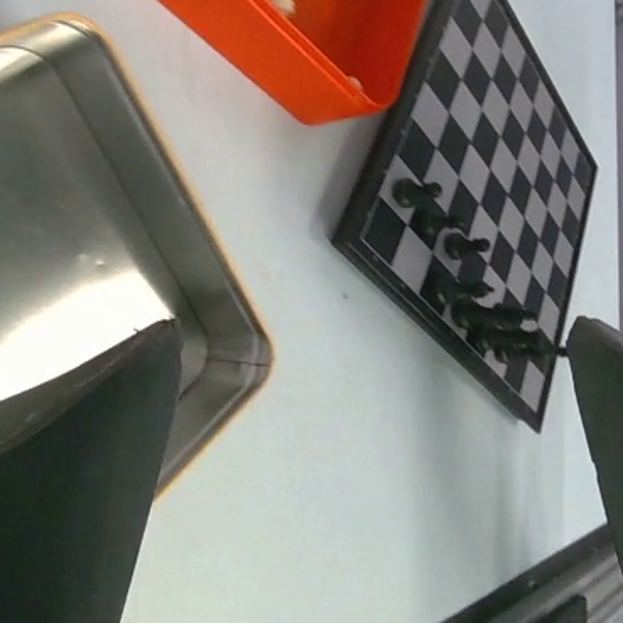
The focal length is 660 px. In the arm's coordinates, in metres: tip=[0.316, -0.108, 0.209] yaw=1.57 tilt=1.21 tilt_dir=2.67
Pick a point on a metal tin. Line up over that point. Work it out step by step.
Metal tin: pixel (22, 228)
Going straight down, the gripper lands at: (16, 313)
Error right in the image ≈ 0.000 m
Error up in the image ≈ 0.036 m
Image right, in the arm's axes = (cos(yaw), sin(yaw)) = (cos(1.57), sin(1.57)) = (0.001, 1.000)
Image up, in the arm's axes = (-sin(yaw), cos(yaw)) = (-1.000, 0.001)
Move = error right * image right + error up * image up = 0.000 * (0.001, 1.000) + 0.036 * (-1.000, 0.001) = (-0.036, 0.000) m
Goal = tip + move = (0.316, -0.108) + (-0.036, 0.000) = (0.280, -0.108) m
Length of the move = sqrt((-0.036)^2 + 0.000^2) = 0.036 m
Already lined up (within 0.02 m)? 0.036 >= 0.02, so no
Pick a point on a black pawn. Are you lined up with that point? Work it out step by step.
Black pawn: pixel (456, 245)
Going straight down, the gripper lands at: (16, 313)
Error right in the image ≈ 0.301 m
Error up in the image ≈ 0.048 m
Image right, in the arm's axes = (cos(yaw), sin(yaw)) = (cos(1.57), sin(1.57)) = (0.001, 1.000)
Image up, in the arm's axes = (-sin(yaw), cos(yaw)) = (-1.000, 0.001)
Move = error right * image right + error up * image up = 0.301 * (0.001, 1.000) + 0.048 * (-1.000, 0.001) = (-0.048, 0.301) m
Goal = tip + move = (0.316, -0.108) + (-0.048, 0.301) = (0.268, 0.193) m
Length of the move = sqrt((-0.048)^2 + 0.301^2) = 0.305 m
Lined up (within 0.02 m)? 0.305 >= 0.02, so no
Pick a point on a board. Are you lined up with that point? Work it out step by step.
Board: pixel (480, 124)
Going straight down, the gripper lands at: (16, 313)
Error right in the image ≈ 0.348 m
Error up in the image ≈ 0.153 m
Image right, in the arm's axes = (cos(yaw), sin(yaw)) = (cos(1.57), sin(1.57)) = (0.001, 1.000)
Image up, in the arm's axes = (-sin(yaw), cos(yaw)) = (-1.000, 0.001)
Move = error right * image right + error up * image up = 0.348 * (0.001, 1.000) + 0.153 * (-1.000, 0.001) = (-0.153, 0.348) m
Goal = tip + move = (0.316, -0.108) + (-0.153, 0.348) = (0.163, 0.240) m
Length of the move = sqrt((-0.153)^2 + 0.348^2) = 0.380 m
Lined up (within 0.02 m)? 0.380 >= 0.02, so no
